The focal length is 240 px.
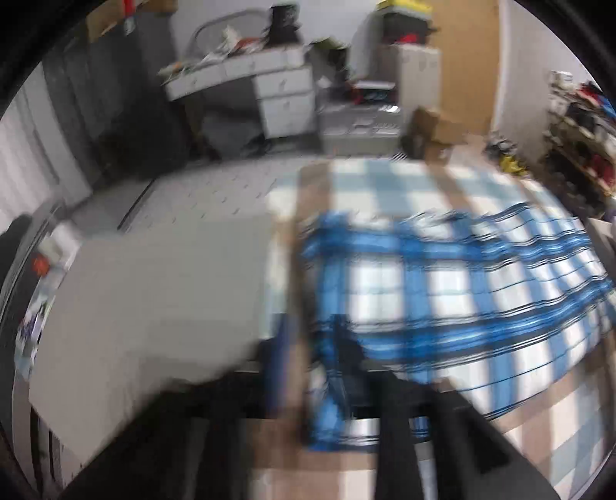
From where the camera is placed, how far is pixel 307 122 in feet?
4.260

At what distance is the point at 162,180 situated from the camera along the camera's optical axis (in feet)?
4.921

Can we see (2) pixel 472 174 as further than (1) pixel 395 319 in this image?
Yes

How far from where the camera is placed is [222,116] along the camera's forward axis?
1300mm

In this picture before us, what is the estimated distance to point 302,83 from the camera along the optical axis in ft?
3.608

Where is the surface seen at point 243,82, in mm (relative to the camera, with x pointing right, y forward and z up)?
(-412, 1088, 1108)

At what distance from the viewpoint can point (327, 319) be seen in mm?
199

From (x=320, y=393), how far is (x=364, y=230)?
163 millimetres

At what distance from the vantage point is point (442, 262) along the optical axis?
0.765 ft

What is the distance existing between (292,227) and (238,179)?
1128 millimetres

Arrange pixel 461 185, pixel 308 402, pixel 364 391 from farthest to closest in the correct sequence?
pixel 461 185
pixel 308 402
pixel 364 391

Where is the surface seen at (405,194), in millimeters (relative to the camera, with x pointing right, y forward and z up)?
(148, 343, 111)

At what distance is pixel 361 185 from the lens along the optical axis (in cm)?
36.2

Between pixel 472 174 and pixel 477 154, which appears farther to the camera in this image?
pixel 477 154

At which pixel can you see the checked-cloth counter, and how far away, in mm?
(385, 185), 361 mm

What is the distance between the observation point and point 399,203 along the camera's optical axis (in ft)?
1.081

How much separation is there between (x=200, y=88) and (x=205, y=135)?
14.64 inches

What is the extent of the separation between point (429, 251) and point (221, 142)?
1.600 meters
